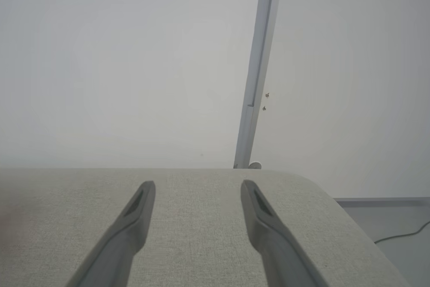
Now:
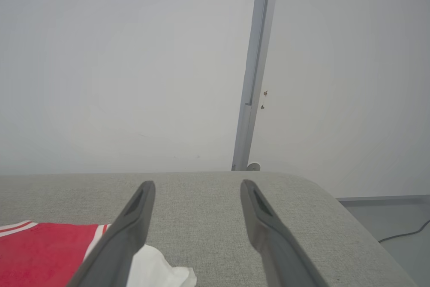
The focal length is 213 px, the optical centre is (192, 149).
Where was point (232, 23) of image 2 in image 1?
[236, 29]
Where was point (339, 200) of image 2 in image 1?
[337, 200]
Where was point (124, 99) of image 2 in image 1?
[133, 98]
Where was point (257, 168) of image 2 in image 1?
[259, 167]
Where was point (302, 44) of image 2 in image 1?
[303, 49]
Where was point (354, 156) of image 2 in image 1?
[354, 157]
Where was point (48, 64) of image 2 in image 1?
[62, 65]
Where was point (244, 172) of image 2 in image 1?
[245, 170]
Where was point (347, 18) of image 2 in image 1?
[348, 24]
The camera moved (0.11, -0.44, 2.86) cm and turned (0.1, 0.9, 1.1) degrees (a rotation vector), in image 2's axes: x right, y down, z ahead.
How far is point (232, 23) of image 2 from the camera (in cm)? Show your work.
In image 1: (236, 29)
Lens distortion: small
Without the rotation = (236, 29) rotated by (-0.1, -0.9, -1.1) degrees = (230, 29)
Shift in y = 29 - 23 = 6 px, too small to triangulate
Depth by eye ~ 46.5 cm
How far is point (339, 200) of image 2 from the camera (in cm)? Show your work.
In image 1: (337, 200)
Lens distortion: small
Without the rotation = (337, 200) rotated by (-0.1, -0.9, -1.1) degrees = (333, 197)
Shift in x = 333 - 339 = -6 px, too small to triangulate
Depth by eye ~ 82.0 cm
